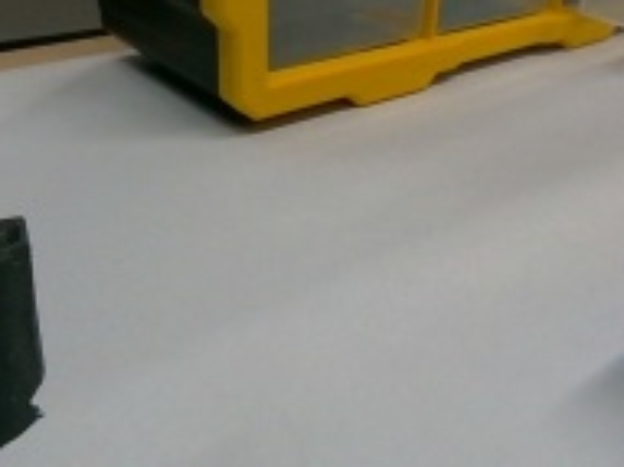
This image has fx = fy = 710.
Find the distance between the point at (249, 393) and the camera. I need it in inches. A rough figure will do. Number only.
8

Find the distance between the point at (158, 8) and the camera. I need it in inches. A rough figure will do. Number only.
14

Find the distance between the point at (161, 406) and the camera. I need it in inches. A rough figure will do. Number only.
8

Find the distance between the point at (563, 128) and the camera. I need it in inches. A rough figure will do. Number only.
14

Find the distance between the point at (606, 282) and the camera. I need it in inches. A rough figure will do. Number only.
10

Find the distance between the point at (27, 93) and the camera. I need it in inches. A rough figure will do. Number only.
15

